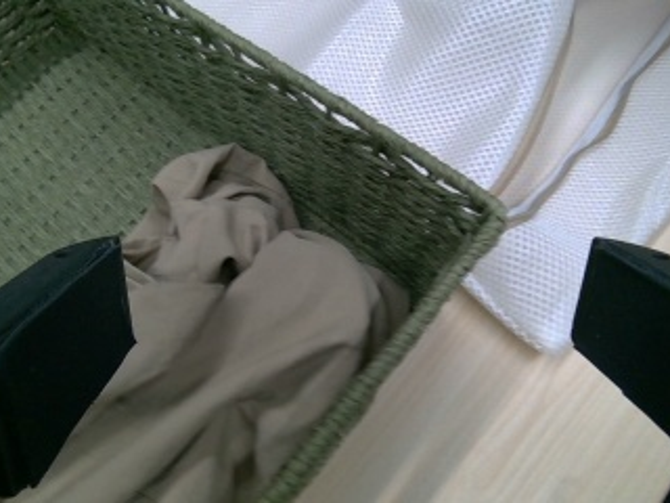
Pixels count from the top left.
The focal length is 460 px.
the point at (557, 365) depth (centimetres) = 26
the point at (438, 260) range from camera (centimetres) = 22
direct distance the point at (214, 323)–the point at (377, 49) (centimetres) = 21
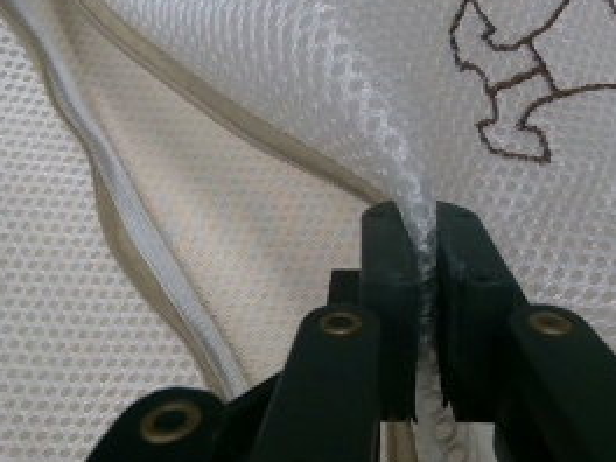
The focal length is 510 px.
the point at (603, 248) depth (centimetres) = 12
the point at (309, 52) range from camera (centimetres) = 11
direct distance the point at (169, 257)–the point at (82, 43) (centimetres) = 8
